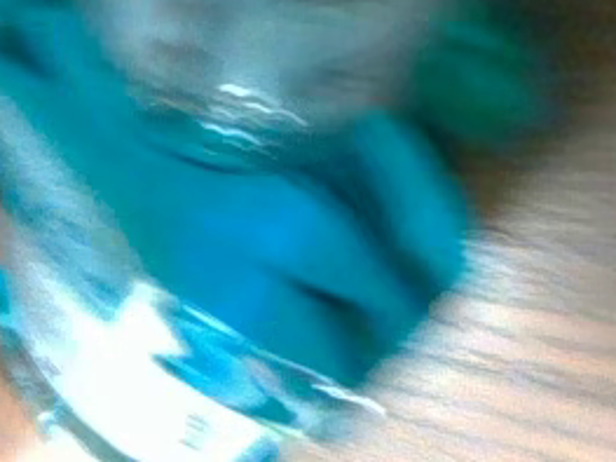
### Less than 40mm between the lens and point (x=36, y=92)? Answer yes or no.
no

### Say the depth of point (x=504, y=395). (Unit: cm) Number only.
12.5

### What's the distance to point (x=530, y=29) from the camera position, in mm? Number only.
80

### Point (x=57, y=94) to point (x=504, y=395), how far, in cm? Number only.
8.3

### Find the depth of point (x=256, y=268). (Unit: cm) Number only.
8.4

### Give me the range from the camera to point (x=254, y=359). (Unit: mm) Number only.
87

